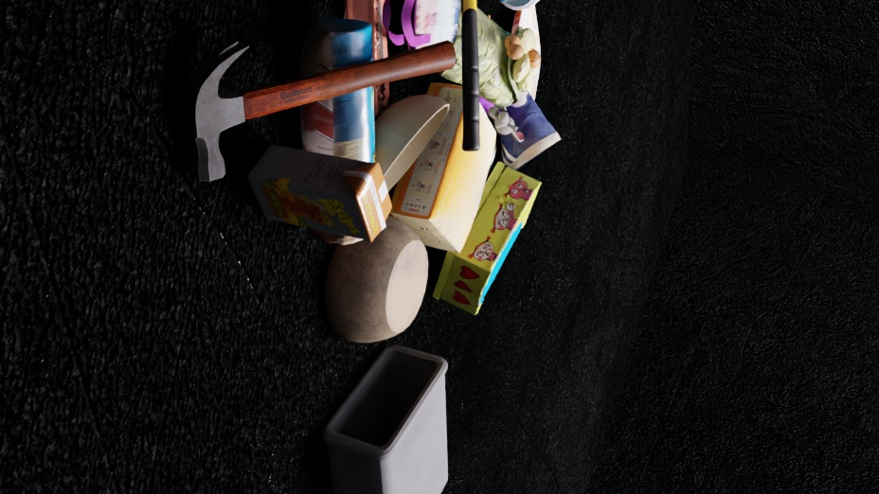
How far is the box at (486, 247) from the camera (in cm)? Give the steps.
Opposite edges: (521, 172), (451, 304)
True size across the view ≈ 23.3 cm
Apparent size = √((521 - 451)² + (304 - 172)²) = 149 px
Focal length ≈ 870 px
Depth = focal length · true size / apparent size = 870 · 23.3 / 149 = 136.0 cm
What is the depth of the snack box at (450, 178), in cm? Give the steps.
Opposite edges: (461, 88), (413, 232)
True size across the view ≈ 21.0 cm
Apparent size = √((461 - 413)² + (232 - 88)²) = 152 px
Depth = focal length · true size / apparent size = 870 · 21.0 / 152 = 120.2 cm
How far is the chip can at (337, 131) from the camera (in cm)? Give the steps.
Opposite edges: (337, 19), (337, 243)
True size across the view ≈ 23.5 cm
Apparent size = 243 - 19 = 224 px
Depth = focal length · true size / apparent size = 870 · 23.5 / 224 = 91.3 cm
